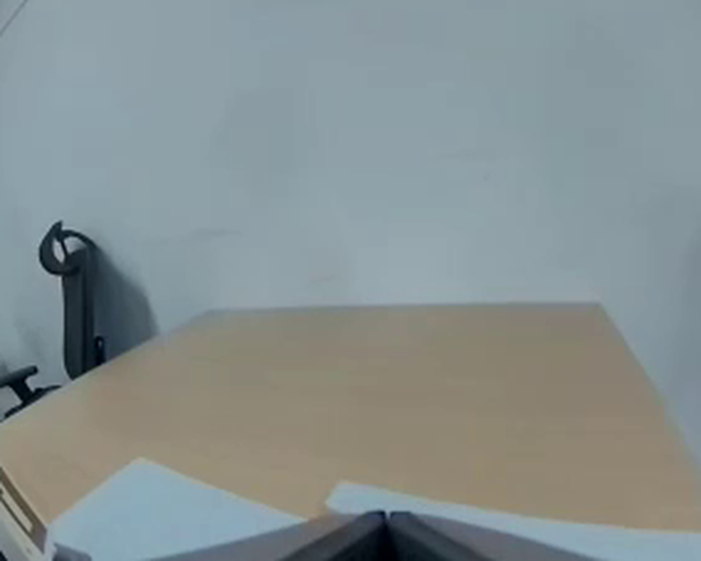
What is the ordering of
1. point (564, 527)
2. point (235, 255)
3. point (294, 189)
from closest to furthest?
point (564, 527)
point (294, 189)
point (235, 255)

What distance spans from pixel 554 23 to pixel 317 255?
2.245 feet

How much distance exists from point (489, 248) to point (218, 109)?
28.39 inches

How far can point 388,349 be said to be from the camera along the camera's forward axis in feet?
1.974

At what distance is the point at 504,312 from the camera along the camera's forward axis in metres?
0.678

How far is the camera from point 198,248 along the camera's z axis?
101.7cm

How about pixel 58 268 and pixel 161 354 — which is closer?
pixel 161 354

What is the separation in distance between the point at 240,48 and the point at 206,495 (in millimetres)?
911

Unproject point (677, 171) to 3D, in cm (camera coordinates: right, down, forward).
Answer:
(59.2, -21.9, 53.2)

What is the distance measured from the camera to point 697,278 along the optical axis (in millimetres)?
551

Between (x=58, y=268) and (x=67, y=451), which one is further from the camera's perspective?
(x=58, y=268)

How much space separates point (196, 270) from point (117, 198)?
0.388 metres

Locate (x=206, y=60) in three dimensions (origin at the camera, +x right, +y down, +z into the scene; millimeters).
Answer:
(-366, -551, 861)

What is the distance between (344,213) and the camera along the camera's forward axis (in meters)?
0.824

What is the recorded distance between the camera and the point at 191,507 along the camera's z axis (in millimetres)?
313

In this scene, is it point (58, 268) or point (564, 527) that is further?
point (58, 268)

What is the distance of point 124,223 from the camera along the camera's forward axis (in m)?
1.116

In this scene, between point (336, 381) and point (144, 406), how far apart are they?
0.312m

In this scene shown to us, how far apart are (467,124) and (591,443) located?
59.5cm

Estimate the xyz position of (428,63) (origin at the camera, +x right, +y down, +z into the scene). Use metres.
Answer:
(0.143, -0.428, 0.675)

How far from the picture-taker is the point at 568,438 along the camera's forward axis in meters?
0.319

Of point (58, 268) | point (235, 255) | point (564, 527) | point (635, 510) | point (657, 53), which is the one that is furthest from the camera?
point (58, 268)

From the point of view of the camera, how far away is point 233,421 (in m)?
0.460
